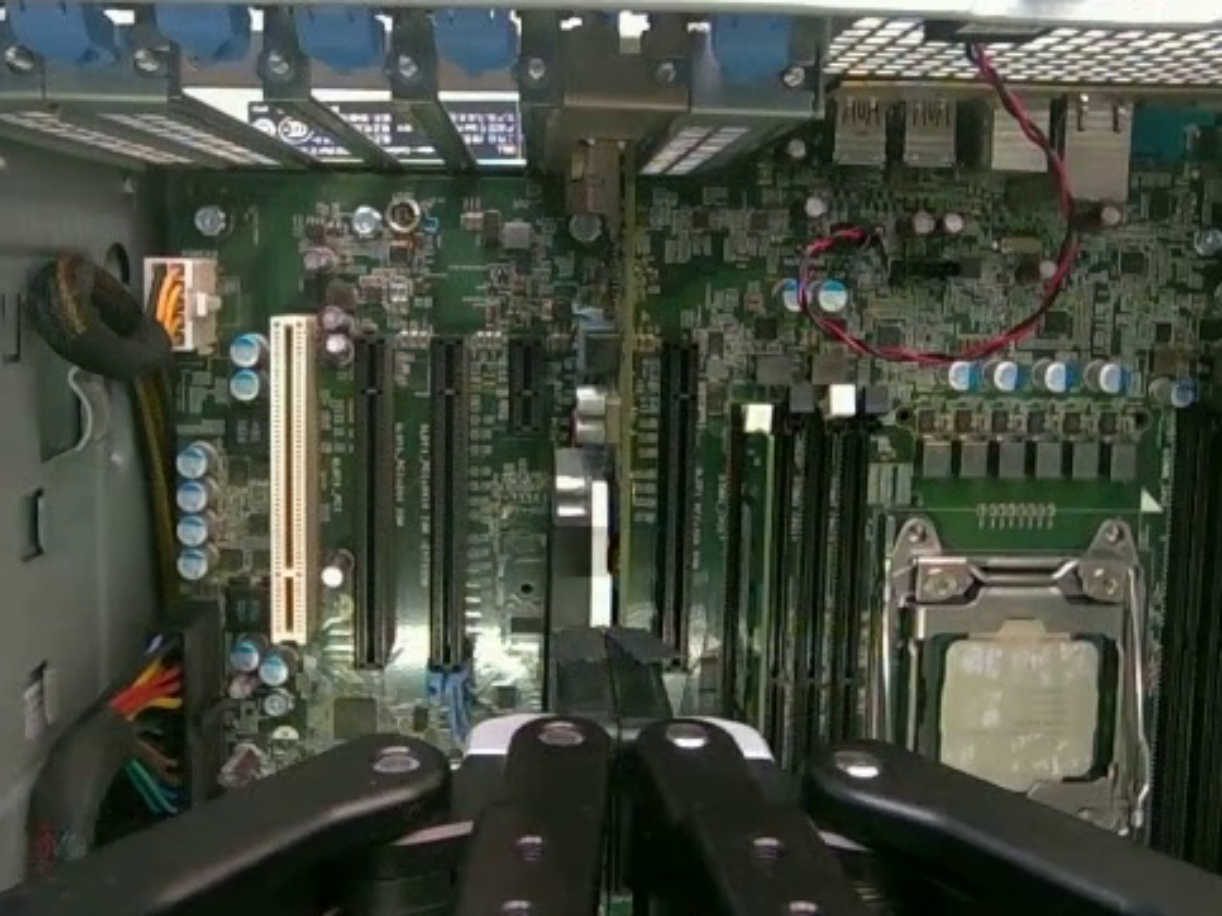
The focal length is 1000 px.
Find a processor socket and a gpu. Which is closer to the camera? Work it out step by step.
Processor socket: at (1030, 689), depth ≈ 27.2 cm
Gpu: at (593, 537), depth ≈ 20.1 cm
Comparison: 20.1 < 27.2
Closer to the camera: gpu
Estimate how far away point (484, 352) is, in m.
0.270
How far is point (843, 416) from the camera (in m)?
0.258
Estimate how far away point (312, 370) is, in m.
0.262
